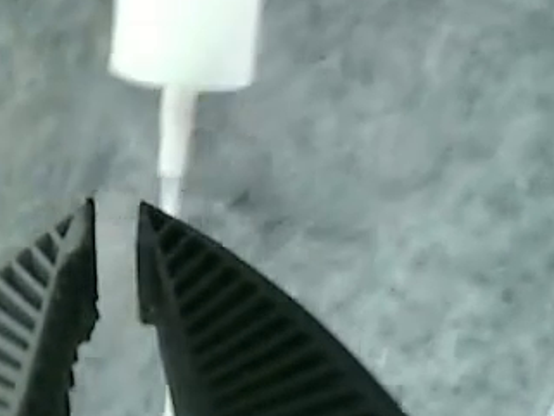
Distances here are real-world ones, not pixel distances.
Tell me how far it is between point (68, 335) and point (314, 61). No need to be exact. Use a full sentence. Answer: As the crow flies, point (68, 335) to point (314, 61) is 7 cm.
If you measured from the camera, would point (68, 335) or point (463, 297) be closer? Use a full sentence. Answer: Of point (463, 297) and point (68, 335), the one nearer the lens is point (68, 335).
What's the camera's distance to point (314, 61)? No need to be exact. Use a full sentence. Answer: The distance from the camera to point (314, 61) is 14 cm.
